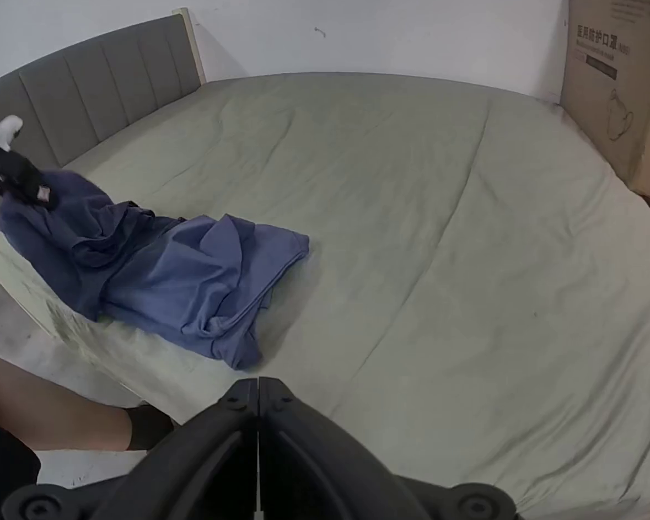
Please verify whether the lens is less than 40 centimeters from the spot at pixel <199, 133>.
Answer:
no
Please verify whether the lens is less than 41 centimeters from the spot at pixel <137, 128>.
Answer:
no
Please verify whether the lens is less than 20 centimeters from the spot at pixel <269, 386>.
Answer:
yes
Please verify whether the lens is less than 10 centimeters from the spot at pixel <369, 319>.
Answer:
no
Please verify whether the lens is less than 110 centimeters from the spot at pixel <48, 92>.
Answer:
yes
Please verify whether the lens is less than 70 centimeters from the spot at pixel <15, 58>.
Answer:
no
